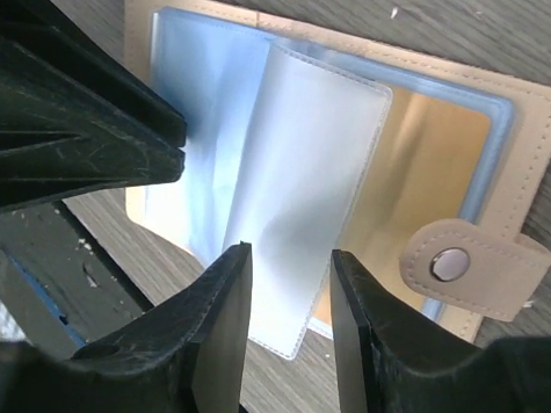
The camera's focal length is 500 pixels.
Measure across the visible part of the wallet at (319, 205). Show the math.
True size ≈ 11.7 cm
Edges: (282, 355), (361, 39)
Size in pixels = √((361 - 282)² + (355 - 39)²) = 326 px
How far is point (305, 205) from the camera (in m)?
0.166
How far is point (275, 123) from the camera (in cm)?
16.3
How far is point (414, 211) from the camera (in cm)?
15.3
